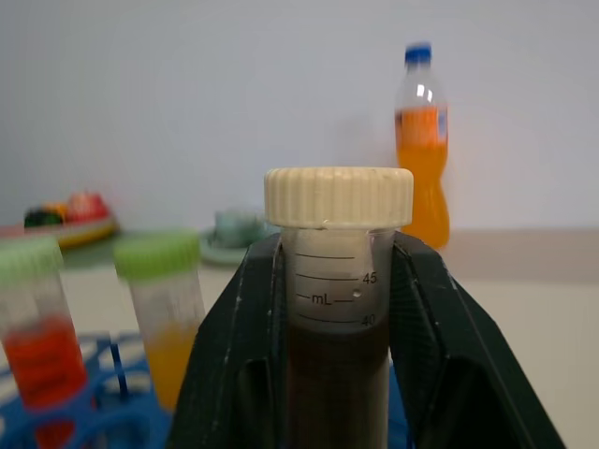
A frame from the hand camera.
[request] how far away is point (64,337) from the camera in this shot
Answer in cm. Leave out the unit.
[reply] 16.5
[request] How far back from the lens is point (443,298) in cm? Leave out the unit.
[reply] 6.6
[request] Find a cream-capped dark tube. Give the pixel, then the depth in cm.
[reply] (338,272), 8.0 cm
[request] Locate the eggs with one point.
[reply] not found
